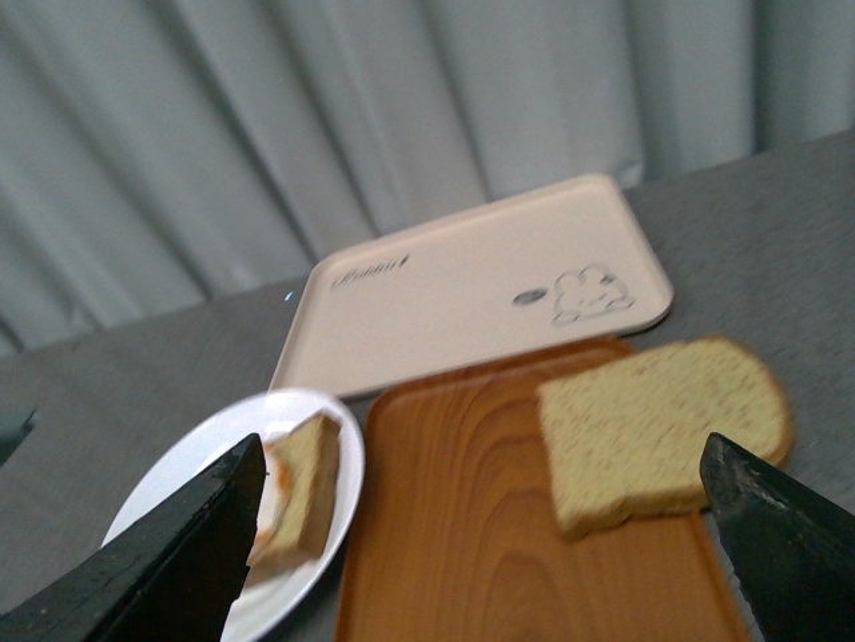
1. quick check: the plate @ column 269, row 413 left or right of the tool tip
left
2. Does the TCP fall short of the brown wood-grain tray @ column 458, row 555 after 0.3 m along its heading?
no
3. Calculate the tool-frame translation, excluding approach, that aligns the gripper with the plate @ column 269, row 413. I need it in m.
left by 0.149 m and down by 0.230 m
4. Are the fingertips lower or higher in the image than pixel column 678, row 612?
higher
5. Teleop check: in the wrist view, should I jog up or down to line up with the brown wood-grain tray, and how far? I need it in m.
down by 0.223 m
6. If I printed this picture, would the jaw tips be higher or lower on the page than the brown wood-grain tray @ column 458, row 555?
higher
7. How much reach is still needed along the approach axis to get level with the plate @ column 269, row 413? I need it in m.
around 0.290 m
